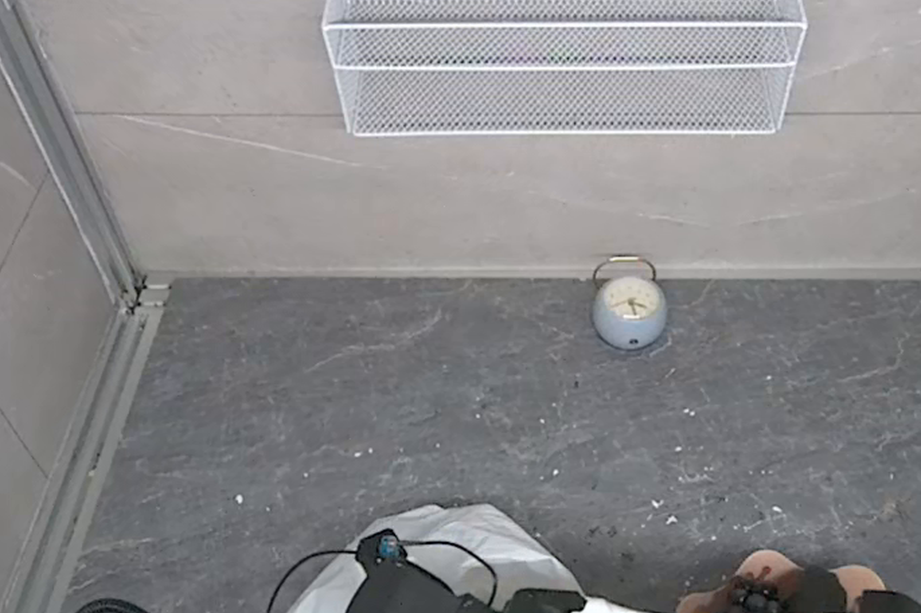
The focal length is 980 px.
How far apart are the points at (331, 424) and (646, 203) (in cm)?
44.9
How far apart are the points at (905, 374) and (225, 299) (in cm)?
82.7
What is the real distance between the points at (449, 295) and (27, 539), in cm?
54.2
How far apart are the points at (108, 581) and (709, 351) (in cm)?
69.4
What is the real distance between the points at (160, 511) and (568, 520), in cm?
42.5
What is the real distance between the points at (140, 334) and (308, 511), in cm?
36.7
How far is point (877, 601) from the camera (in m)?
0.517
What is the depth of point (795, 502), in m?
1.024
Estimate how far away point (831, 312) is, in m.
1.199
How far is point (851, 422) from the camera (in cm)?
109.0
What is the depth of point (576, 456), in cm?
106.1
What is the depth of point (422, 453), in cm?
106.6
